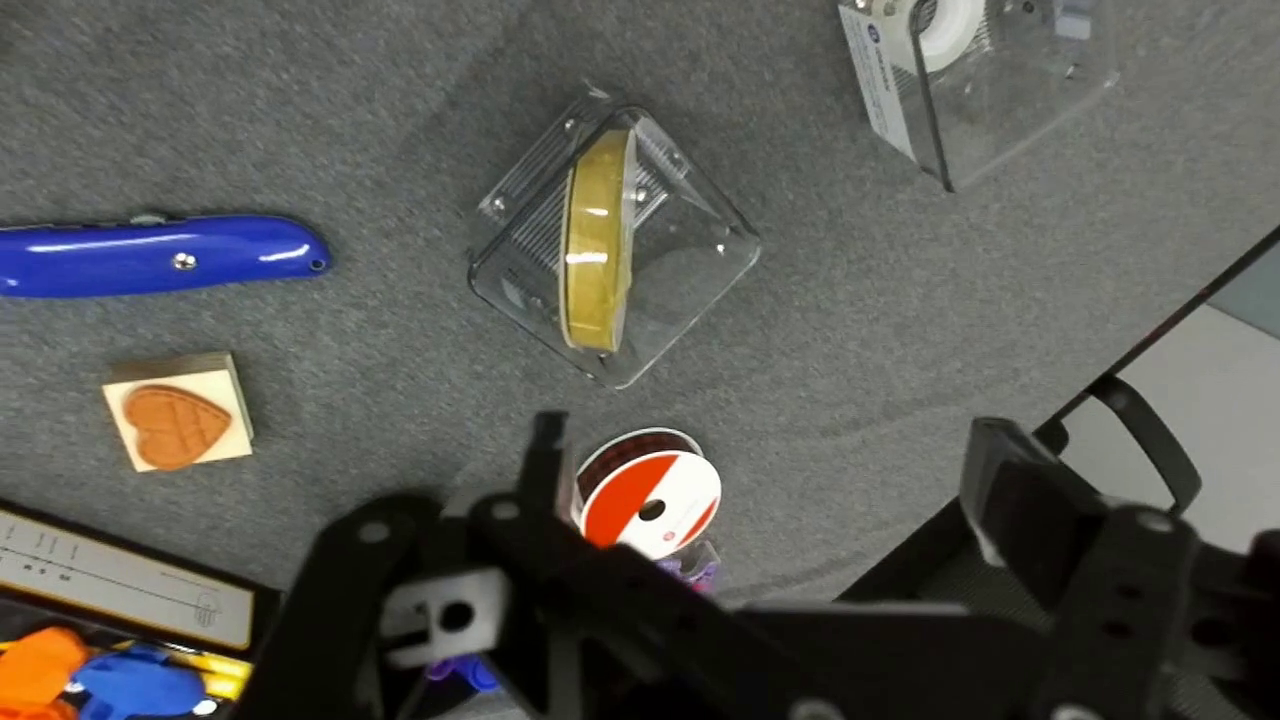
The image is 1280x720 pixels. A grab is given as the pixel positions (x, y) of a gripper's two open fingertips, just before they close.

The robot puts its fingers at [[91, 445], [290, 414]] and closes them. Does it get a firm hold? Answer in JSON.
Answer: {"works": true}

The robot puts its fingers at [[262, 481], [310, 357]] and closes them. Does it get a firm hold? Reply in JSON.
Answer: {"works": false, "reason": "misses"}

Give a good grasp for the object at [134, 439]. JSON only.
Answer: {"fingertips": [[100, 417], [268, 393]]}

